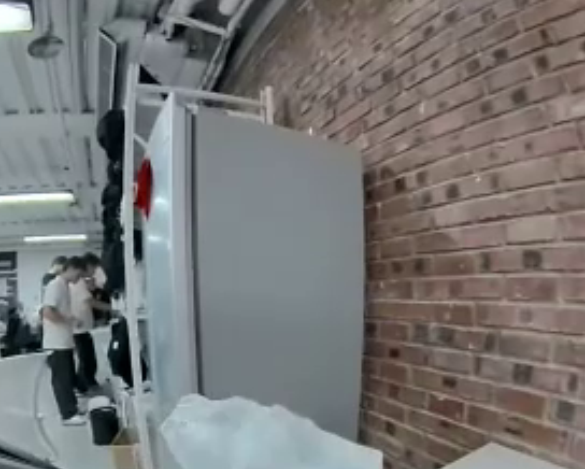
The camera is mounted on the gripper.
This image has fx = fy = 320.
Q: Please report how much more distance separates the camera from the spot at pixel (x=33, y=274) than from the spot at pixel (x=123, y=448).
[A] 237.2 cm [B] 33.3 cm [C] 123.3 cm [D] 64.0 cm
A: A
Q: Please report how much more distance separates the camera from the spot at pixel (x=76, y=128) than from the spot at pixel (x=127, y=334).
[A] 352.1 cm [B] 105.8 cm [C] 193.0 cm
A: C
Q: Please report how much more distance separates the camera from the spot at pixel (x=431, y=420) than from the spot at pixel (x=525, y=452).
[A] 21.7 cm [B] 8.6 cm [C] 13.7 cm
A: A
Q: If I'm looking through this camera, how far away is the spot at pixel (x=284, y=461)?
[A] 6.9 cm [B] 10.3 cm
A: B
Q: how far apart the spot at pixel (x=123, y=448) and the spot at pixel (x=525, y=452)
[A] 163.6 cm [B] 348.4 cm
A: A
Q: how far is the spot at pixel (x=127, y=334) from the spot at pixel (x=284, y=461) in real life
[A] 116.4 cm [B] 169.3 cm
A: A
